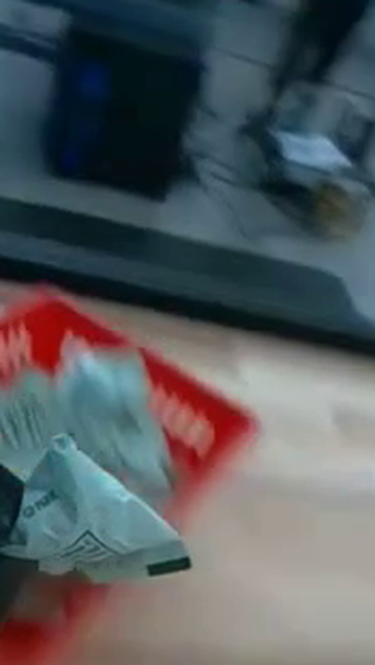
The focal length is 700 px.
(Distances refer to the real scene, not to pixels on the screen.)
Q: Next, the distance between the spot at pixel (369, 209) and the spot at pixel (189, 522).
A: 317 cm
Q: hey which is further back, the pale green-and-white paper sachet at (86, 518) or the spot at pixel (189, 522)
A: the spot at pixel (189, 522)
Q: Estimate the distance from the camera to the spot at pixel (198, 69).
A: 253 cm
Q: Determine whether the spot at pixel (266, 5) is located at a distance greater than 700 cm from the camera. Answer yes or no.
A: no
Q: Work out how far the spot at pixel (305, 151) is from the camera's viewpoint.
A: 324 cm
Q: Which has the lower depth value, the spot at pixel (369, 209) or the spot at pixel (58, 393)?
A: the spot at pixel (58, 393)
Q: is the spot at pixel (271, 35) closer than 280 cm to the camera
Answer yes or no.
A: no
